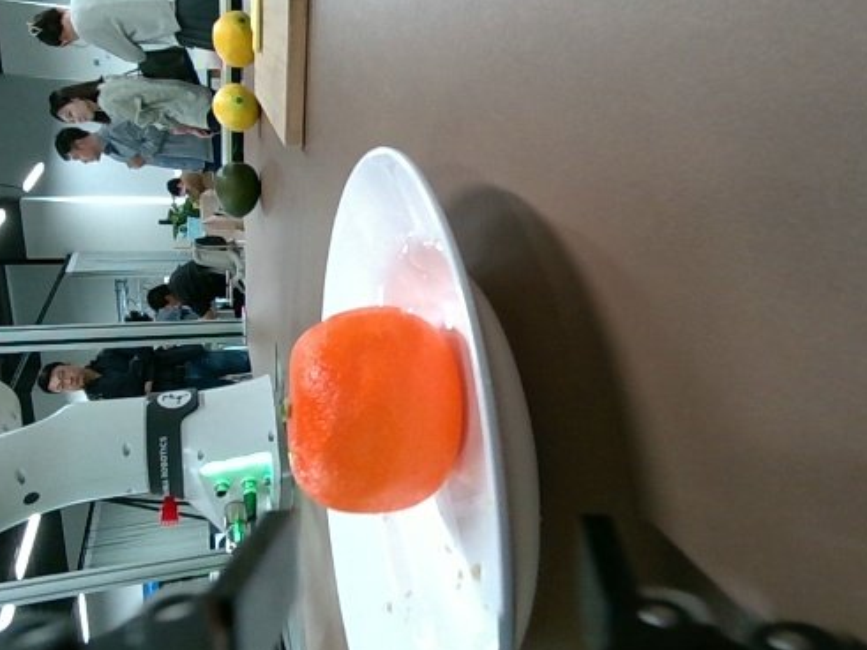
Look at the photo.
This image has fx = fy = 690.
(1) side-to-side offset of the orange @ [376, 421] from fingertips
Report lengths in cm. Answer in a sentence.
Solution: The arm's lateral step to align the jaws with the orange @ [376, 421] is 2.3 cm to the left.
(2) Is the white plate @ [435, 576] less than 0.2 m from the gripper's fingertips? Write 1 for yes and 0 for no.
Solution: 1
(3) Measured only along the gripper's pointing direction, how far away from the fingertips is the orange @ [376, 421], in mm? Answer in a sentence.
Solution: To be level with the orange @ [376, 421], the gripper must still advance 53 mm.
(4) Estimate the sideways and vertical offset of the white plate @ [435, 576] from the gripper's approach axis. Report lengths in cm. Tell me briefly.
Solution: Shift 0.7 cm to the left and 5.7 cm down.
